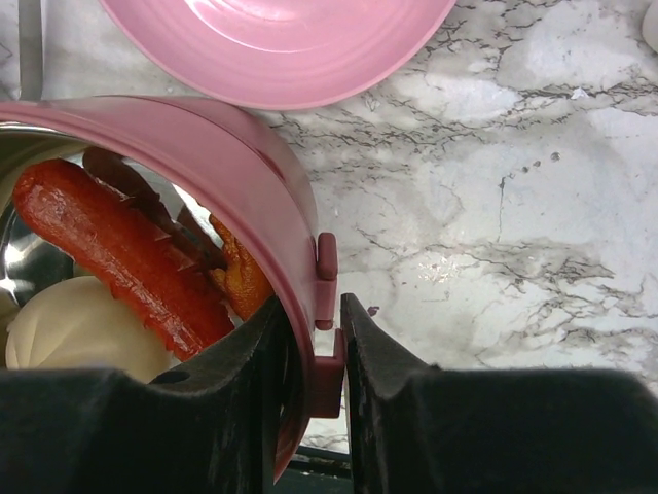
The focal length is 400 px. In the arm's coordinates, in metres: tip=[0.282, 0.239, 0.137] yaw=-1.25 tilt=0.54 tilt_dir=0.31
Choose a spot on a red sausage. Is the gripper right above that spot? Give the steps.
Red sausage: at (76, 213)
Where the gripper would land: (316, 302)
Offset right in the picture: about -0.074 m
Offset up in the picture: about 0.038 m
Picture right, in the arm's axes = (cos(yaw), sin(yaw)) = (cos(-1.25), sin(-1.25)) = (0.315, -0.949)
Picture up, in the arm's axes = (-sin(yaw), cos(yaw)) = (0.949, 0.315)
Move = offset right * picture right + offset up * picture up = -0.074 * (0.315, -0.949) + 0.038 * (0.949, 0.315) = (0.013, 0.082) m
Goal = tip + move = (0.282, 0.239) + (0.013, 0.082) = (0.295, 0.321) m
Distance to move = sqrt(0.013^2 + 0.082^2) = 0.083 m
Lined up (within 0.02 m)? 0.083 >= 0.02, so no
